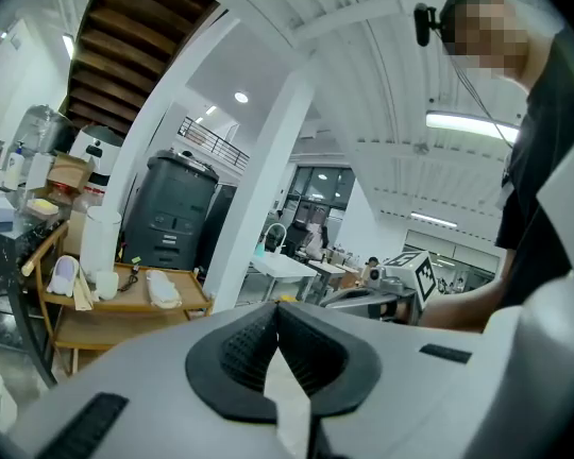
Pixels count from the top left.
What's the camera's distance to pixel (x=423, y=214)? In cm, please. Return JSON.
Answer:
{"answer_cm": 372}
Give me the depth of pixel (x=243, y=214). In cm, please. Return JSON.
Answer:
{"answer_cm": 112}
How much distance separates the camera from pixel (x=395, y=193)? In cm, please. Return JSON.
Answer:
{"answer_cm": 364}
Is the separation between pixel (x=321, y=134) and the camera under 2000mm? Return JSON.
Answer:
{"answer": false}
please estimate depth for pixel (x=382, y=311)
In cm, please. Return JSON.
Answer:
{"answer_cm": 19}
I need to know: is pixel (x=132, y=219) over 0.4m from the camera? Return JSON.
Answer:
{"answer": true}
